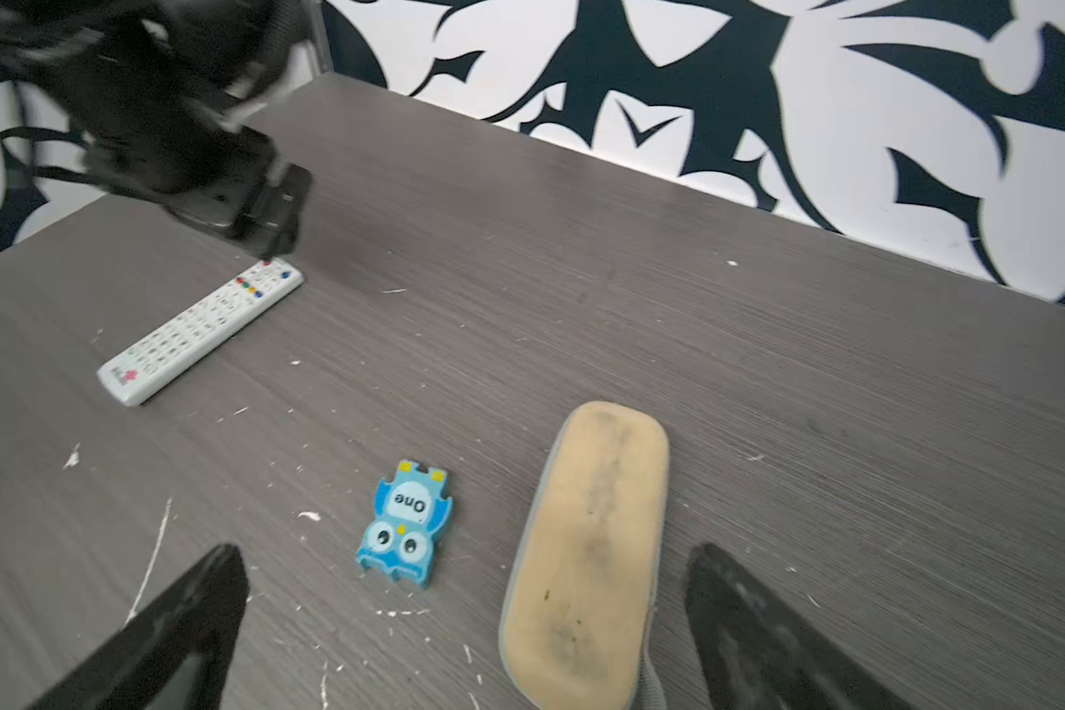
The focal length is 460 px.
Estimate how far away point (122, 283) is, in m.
0.490
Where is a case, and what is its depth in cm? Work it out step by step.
Pixel: (588, 550)
Endpoints: (516, 554), (659, 556)
Size in the image = √((659 - 516)² + (556 - 554)²) = 143 px
True size ≈ 8.4 cm
Depth = focal length · true size / size in the image = 460 · 8.4 / 143 = 27.0 cm
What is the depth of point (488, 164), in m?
0.613
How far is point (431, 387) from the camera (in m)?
0.396
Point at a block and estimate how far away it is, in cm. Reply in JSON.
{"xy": [406, 523], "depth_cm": 30.9}
